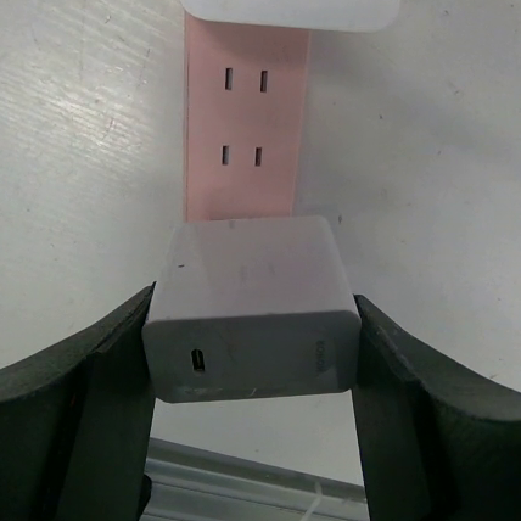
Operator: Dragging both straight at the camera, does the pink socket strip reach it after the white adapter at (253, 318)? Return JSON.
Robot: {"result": "yes"}
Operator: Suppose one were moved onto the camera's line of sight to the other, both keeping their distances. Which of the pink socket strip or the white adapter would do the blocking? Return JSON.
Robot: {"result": "the white adapter"}
